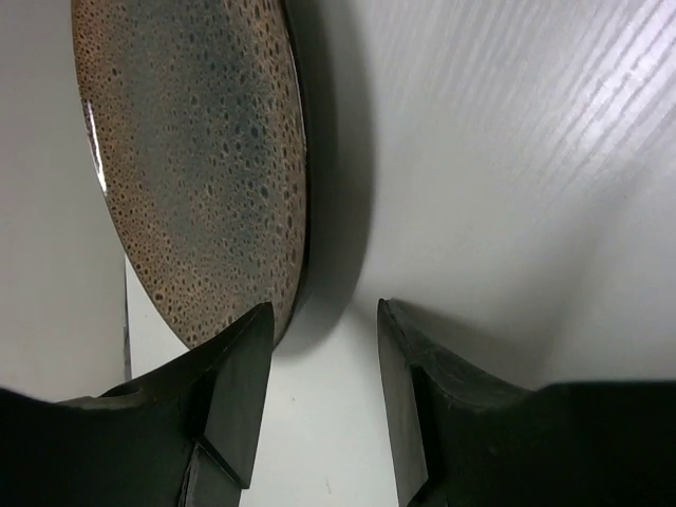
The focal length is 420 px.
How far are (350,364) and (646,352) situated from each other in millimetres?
108

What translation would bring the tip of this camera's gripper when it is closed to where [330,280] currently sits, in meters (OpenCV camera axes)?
(0.001, -0.009, 0.024)

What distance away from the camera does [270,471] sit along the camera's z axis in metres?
0.265

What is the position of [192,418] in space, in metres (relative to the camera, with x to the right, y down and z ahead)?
(-0.025, 0.028, 0.072)

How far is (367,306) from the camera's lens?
0.160 metres

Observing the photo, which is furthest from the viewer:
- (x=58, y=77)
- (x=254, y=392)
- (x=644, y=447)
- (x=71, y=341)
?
(x=71, y=341)

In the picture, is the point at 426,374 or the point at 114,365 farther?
the point at 114,365

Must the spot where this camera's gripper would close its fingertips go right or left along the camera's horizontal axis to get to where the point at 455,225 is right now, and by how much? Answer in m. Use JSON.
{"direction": "right", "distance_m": 0.039}

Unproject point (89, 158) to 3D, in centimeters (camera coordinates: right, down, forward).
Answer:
(-22.7, -8.8, 37.4)

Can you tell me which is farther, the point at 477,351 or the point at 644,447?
the point at 477,351

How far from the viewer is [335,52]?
14.0 centimetres

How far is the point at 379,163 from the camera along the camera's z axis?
138 millimetres

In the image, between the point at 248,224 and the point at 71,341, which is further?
the point at 71,341

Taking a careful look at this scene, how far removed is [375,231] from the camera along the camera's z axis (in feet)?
0.484

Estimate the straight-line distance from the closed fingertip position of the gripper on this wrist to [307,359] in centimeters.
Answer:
6.0

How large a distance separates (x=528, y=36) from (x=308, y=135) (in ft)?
0.217

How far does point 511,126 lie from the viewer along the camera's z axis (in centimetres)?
10.4

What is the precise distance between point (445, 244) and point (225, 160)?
0.112 metres

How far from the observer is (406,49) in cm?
12.0

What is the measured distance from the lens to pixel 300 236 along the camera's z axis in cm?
14.9

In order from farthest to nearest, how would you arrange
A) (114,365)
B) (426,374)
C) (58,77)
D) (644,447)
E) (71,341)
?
(114,365) > (71,341) > (58,77) > (426,374) > (644,447)

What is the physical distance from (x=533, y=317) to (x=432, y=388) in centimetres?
5.2

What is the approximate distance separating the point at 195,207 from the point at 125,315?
0.366 meters

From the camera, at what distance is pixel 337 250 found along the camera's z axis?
0.165 metres

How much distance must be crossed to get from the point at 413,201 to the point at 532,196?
0.038 meters

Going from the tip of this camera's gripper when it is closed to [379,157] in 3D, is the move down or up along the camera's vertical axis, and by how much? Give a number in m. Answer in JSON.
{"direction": "up", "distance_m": 0.052}

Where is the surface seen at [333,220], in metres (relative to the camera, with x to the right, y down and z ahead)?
(-0.003, -0.014, 0.162)
